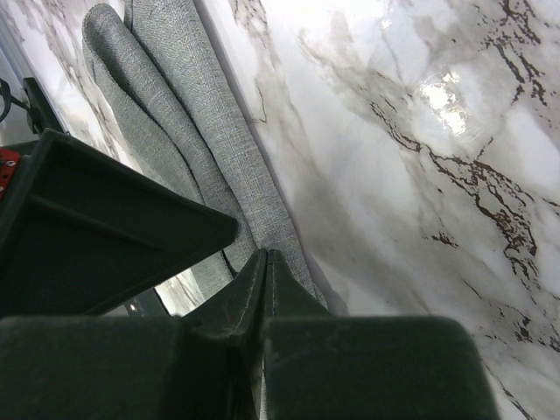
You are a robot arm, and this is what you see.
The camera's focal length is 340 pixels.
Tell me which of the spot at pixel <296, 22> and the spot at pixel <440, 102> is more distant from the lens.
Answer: spot at pixel <296, 22>
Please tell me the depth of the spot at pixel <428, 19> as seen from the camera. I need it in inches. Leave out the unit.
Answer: 3.5
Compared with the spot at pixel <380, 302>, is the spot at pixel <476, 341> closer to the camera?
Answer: Yes.
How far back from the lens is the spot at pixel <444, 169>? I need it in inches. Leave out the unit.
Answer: 3.9
